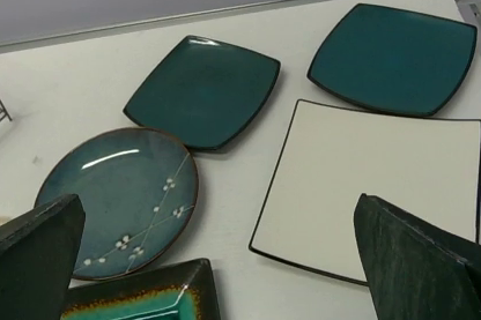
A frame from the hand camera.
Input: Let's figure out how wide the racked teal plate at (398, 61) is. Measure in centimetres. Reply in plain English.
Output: 18.1 cm or so.
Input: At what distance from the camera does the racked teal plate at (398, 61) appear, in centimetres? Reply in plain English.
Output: Roughly 58.1 cm from the viewpoint.
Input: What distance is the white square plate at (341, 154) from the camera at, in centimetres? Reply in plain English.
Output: That's 54.0 cm.
